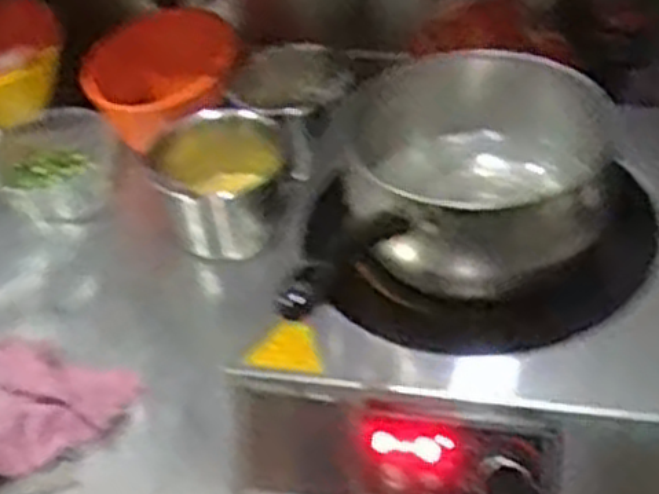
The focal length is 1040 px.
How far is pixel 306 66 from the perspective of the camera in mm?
1100

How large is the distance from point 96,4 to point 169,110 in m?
0.266

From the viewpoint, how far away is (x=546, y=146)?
80.8 cm

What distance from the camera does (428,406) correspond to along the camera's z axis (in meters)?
0.726

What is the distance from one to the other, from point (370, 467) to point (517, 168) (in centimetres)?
26.2

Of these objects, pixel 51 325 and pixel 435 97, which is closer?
pixel 435 97

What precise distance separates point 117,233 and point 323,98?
286 mm

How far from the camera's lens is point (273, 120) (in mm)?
1035

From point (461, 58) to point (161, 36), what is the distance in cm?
39.3

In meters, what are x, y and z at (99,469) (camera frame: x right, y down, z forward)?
(-0.183, 0.177, 0.855)

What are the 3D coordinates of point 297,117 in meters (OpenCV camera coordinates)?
(-0.032, -0.129, 1.037)

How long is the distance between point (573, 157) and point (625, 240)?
0.075 metres

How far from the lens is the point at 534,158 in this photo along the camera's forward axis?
0.816 m

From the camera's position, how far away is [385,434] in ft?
2.396

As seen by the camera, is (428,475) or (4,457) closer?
(428,475)

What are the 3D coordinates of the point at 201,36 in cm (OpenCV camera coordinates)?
(-13.0, -21.4, 105.3)

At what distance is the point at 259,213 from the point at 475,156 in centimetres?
24.9

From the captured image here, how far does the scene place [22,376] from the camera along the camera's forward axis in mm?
883

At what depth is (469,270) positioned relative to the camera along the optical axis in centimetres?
76.1

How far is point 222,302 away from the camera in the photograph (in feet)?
3.270

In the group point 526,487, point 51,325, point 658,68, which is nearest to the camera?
point 526,487

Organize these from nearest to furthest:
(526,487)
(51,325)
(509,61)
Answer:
(526,487) < (509,61) < (51,325)

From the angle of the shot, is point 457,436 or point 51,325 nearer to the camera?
point 457,436
